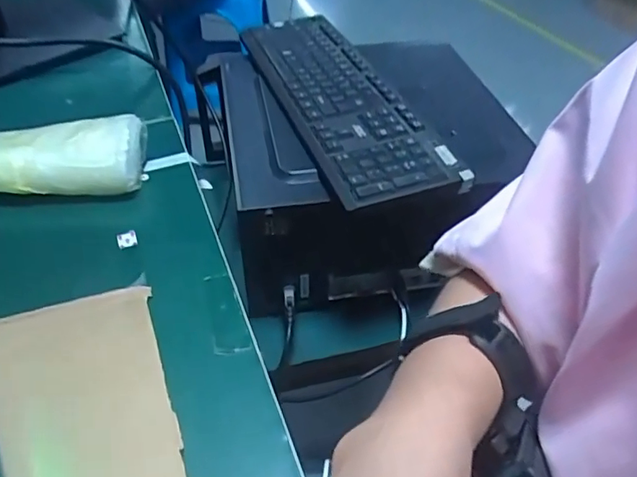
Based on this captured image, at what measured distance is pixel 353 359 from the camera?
621 millimetres

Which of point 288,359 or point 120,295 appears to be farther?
point 288,359

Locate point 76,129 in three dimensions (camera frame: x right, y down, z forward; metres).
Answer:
(-0.170, -0.077, 0.366)

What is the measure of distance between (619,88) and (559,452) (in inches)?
6.33

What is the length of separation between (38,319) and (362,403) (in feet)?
1.39

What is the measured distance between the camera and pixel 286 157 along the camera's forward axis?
1.869 ft

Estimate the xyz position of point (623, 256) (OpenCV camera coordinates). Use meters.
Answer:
(0.114, 0.007, 0.205)

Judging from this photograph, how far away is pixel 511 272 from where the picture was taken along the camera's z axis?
26.4 cm

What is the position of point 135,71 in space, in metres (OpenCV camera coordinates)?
(-0.173, -0.157, 0.492)

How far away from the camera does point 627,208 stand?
20.5 centimetres

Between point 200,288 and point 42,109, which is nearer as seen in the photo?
point 200,288

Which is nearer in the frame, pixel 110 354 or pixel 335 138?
pixel 110 354

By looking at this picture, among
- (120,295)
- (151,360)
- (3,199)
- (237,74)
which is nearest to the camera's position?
(151,360)

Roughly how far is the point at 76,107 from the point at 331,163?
0.25 m

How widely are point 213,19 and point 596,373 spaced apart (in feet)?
6.53

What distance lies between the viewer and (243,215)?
1.787 feet

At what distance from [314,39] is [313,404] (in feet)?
1.69

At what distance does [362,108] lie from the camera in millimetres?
622

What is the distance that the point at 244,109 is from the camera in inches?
28.60

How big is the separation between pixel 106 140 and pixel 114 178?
0.090 ft

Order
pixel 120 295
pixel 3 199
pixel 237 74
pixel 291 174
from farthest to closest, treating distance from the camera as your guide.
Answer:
pixel 237 74, pixel 291 174, pixel 3 199, pixel 120 295

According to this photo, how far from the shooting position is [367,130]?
23.51 inches

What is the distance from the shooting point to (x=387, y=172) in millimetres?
533
